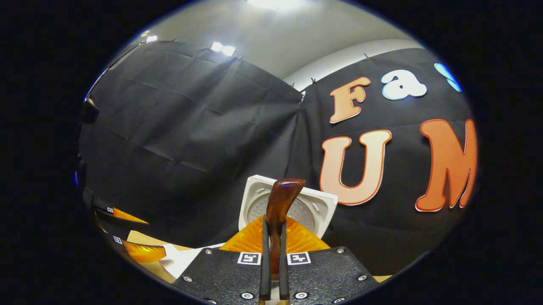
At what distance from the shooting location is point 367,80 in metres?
0.413

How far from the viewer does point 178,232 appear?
20.63 inches

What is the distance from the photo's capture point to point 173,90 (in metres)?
0.481

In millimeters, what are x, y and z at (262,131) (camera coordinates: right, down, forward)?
(-60, -164, 796)

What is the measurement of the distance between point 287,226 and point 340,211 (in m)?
0.332

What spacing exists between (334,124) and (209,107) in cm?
61.7

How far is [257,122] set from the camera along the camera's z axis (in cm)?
78.4

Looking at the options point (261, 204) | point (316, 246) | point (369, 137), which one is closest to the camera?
point (316, 246)

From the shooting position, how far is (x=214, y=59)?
570mm

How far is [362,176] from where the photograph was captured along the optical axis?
1.153 ft

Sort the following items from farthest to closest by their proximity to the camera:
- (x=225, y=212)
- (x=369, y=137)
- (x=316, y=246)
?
(x=225, y=212) → (x=369, y=137) → (x=316, y=246)

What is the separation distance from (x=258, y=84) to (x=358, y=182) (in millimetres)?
840

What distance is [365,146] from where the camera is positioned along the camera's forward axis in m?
0.366

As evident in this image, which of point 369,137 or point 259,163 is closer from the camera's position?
point 369,137

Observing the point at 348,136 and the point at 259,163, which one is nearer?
the point at 348,136

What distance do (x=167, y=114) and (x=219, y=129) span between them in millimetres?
303

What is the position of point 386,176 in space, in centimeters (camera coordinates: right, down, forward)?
(32.2, 6.8, 28.3)

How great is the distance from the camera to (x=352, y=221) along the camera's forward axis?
0.312 m

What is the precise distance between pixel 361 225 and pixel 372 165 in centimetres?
20.6

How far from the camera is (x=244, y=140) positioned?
2.507 feet

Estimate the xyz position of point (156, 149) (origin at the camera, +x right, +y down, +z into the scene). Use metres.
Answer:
(-0.554, -0.036, 0.478)

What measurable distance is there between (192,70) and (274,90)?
0.570m

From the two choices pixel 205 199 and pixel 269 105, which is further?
pixel 269 105
